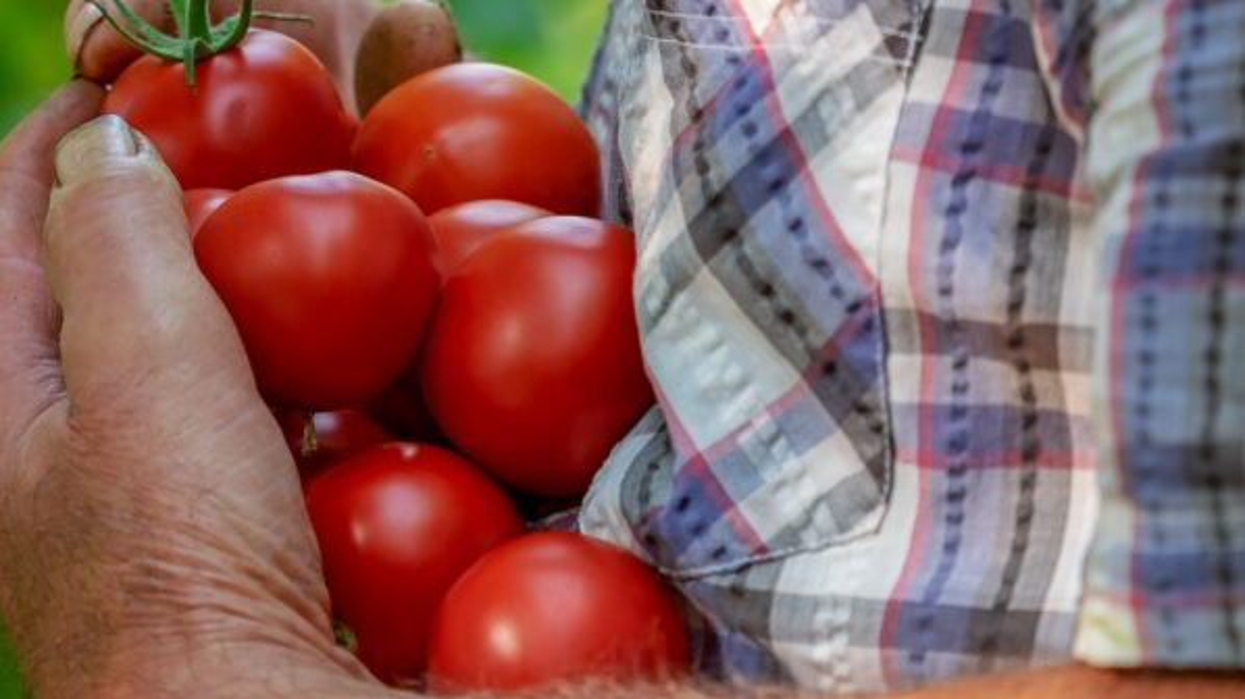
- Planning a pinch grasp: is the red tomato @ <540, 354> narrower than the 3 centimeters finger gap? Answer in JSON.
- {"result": false}
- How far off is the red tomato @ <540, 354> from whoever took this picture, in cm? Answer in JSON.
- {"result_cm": 70.4}
